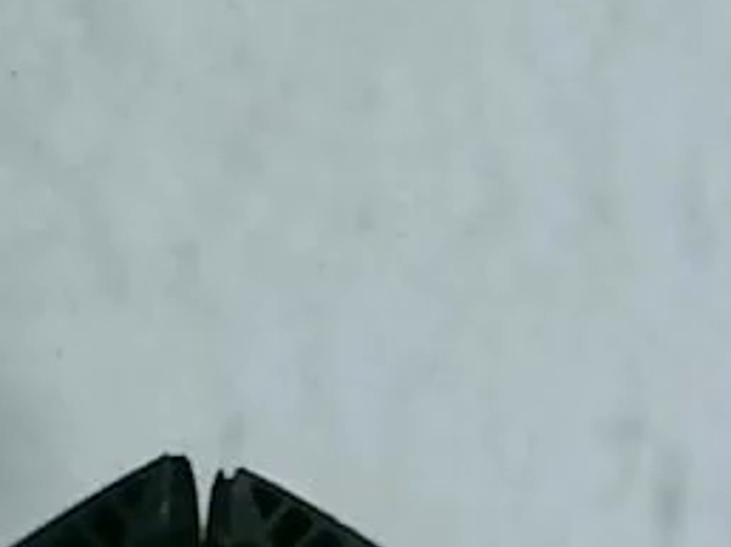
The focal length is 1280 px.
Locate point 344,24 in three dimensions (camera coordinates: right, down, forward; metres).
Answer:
(-0.003, -0.036, 0.188)

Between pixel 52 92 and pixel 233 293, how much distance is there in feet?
0.12

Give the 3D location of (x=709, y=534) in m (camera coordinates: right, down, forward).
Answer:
(0.053, 0.041, 0.203)

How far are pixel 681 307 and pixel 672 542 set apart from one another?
3.7 centimetres

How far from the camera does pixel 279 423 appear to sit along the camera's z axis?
17.2cm

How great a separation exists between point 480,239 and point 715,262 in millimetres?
44

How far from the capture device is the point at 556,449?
0.19 meters

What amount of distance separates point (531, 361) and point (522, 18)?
5.3 cm

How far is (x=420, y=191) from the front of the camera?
0.19 metres

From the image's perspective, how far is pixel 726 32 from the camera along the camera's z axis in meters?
0.22

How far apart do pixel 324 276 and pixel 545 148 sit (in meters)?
0.04

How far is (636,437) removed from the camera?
200 millimetres

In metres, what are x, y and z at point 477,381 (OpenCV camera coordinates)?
(0.016, 0.016, 0.188)

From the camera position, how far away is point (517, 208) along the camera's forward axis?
0.646 feet

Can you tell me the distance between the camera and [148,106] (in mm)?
172

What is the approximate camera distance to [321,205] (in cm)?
18.1

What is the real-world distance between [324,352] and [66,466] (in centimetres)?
4.0

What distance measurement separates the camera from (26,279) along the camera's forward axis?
6.27 inches
